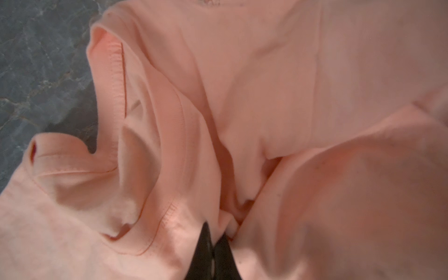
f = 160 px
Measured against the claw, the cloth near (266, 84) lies right.
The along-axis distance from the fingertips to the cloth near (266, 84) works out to 4.1 centimetres.
